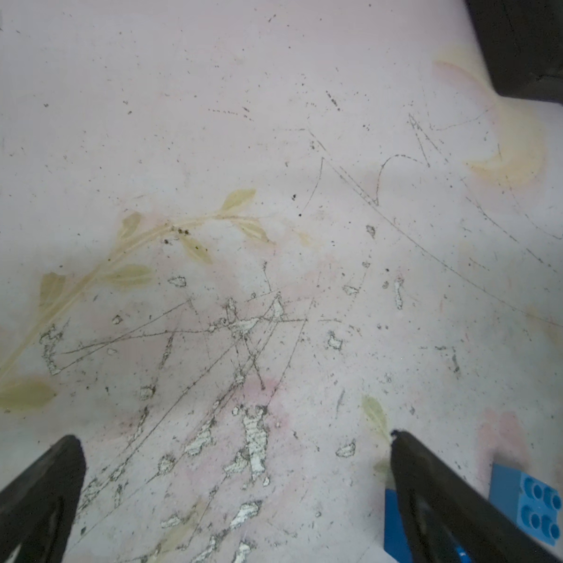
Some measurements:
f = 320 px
How far to the left or right of where the gripper is pointing is the square blue brick seen at (x=526, y=499) in inches? Tell me briefly.
7.4in to the right or so.
please estimate depth for the square blue brick seen at (x=526, y=499)
Measure in inches. Answer in a sentence.
It's about 8.0in away.
My camera shows the square blue brick seen at (x=526, y=499); should I move up or down in this frame to point straight at it? Tell me briefly.
Direction: down.
